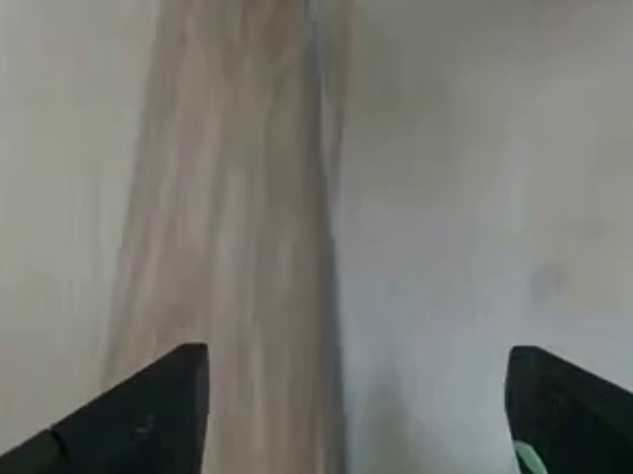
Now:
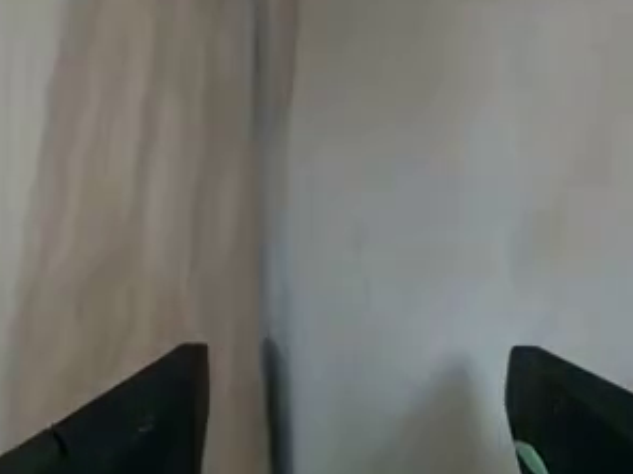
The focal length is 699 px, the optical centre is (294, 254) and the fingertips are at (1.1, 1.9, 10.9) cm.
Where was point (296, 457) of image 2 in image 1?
[345, 466]
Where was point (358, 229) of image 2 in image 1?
[396, 269]
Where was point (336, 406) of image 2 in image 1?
[379, 422]
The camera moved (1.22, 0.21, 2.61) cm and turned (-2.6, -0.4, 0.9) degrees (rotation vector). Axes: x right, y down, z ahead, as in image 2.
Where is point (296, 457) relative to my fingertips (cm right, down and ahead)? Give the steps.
Same point in image 1: (345, 466)
Lens distortion: small
With the camera's turn undone = (345, 466) rotated by (2.6, 0.4, -0.9) degrees = (352, 431)
Parallax in x = 352 - 296 = 56 px
Pixels from centre = 352 - 294 = 58 px
Depth = (focal length * move right - pixels from centre * move ahead) / parallax = (699 * 1.22 - 58 * 2.61) / 56 = (852.78 - 151.38) / 56 = 701.4 / 56 = 12.5 cm
Right of the camera = (x - centre x) * depth / focal length = (296 - 294) * 12.5 / 699 = 0.0 cm
Down from the camera = (y - centre y) * depth / focal length = (457 - 254) * 12.5 / 699 = 3.6 cm
From the fingertips = (right, down, depth) - fingertips = (0.0, 3.6, 12.5) - (1.1, 1.9, 10.9) = (-1.1, 1.7, 1.6) cm
Would the fingertips close on that exact spot? no
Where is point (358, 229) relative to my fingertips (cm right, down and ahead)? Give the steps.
Same point in image 1: (396, 269)
Lens distortion: small
With the camera's turn undone = (396, 269) rotated by (2.6, 0.4, -0.9) degrees = (401, 236)
Parallax in x = 401 - 358 = 43 px
Pixels from centre = 401 - 294 = 107 px
Depth = (focal length * move right - pixels from centre * move ahead) / parallax = (699 * 1.22 - 107 * 2.61) / 43 = (852.78 - 279.27) / 43 = 573.51 / 43 = 13.3 cm
Right of the camera = (x - centre x) * depth / focal length = (358 - 294) * 13.3 / 699 = 1.2 cm
Down from the camera = (y - centre y) * depth / focal length = (229 - 254) * 13.3 / 699 = -0.5 cm
From the fingertips = (right, down, depth) - fingertips = (1.2, -0.5, 13.3) - (1.1, 1.9, 10.9) = (0.1, -2.4, 2.4) cm
Would the fingertips close on that exact spot? no
